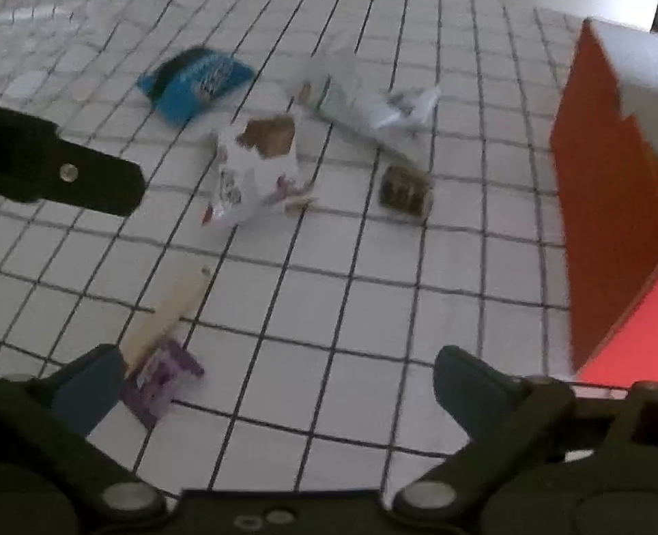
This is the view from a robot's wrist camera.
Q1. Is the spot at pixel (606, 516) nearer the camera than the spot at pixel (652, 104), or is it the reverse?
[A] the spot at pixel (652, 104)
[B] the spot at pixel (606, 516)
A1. B

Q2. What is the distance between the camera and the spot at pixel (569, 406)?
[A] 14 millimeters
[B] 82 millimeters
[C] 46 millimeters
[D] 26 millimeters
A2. B

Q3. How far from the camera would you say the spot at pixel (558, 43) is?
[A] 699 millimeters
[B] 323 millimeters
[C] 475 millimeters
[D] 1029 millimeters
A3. C

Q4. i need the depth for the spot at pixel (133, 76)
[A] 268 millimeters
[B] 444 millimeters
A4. B

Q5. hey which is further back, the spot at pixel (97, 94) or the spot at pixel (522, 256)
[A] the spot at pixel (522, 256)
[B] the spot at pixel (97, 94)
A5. B

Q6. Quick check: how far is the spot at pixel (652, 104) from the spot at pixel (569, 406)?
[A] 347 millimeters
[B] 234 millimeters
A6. A

